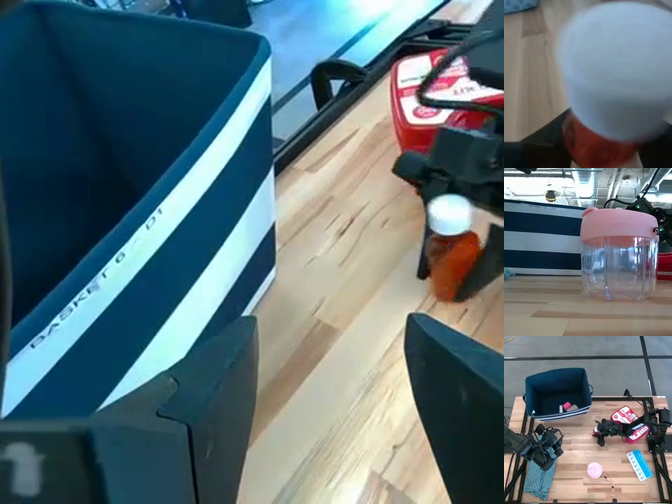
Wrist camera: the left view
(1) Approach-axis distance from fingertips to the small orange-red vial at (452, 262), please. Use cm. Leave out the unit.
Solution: 27.8
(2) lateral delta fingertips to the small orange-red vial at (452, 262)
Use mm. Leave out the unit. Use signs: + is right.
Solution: 127
